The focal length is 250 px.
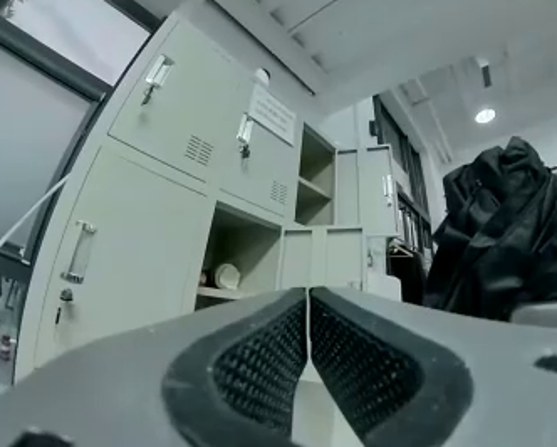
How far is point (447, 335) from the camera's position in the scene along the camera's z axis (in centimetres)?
6.1

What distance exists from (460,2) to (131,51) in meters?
2.163

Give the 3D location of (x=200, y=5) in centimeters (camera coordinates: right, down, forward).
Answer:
(-51.9, -129.0, 116.3)

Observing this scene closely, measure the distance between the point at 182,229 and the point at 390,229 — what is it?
0.749 meters

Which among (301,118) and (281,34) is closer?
(301,118)

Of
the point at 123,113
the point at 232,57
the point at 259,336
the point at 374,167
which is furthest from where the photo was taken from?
the point at 374,167

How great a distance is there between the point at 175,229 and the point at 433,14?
1994 millimetres

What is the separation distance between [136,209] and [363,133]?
2.584m

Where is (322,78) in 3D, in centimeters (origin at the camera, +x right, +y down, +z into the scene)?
(36.8, -122.1, 188.1)

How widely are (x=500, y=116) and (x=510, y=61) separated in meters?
1.674

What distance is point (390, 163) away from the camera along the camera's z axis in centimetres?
101.3

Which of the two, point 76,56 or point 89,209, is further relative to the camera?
point 76,56

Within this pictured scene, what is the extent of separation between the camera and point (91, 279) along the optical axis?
42.6cm

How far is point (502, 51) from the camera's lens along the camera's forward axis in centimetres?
295.0

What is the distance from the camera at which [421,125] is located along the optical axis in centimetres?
497.0

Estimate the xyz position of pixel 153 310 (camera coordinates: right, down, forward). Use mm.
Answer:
(-253, 183, 504)

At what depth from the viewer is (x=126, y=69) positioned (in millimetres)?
1147

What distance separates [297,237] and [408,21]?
67.98 inches

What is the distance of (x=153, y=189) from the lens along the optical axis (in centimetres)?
52.5

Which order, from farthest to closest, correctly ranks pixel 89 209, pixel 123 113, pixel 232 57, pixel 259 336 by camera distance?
pixel 232 57 > pixel 123 113 > pixel 89 209 > pixel 259 336

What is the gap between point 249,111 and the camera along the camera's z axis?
2.457ft

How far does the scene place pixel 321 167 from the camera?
121.0 cm

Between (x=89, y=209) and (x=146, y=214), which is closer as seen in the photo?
(x=89, y=209)
